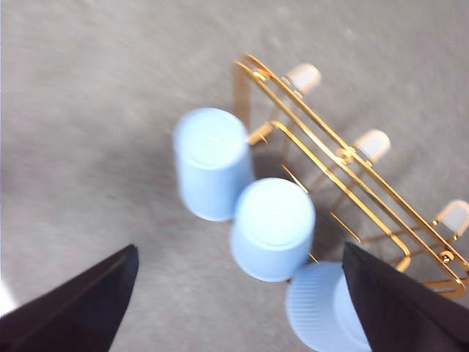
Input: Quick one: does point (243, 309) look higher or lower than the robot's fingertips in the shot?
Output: lower
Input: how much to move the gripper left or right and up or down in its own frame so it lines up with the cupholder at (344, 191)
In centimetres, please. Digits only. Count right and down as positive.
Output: (12.8, 9.4)
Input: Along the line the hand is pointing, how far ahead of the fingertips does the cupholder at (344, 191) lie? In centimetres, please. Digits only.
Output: 26.6
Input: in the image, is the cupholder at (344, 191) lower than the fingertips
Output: no
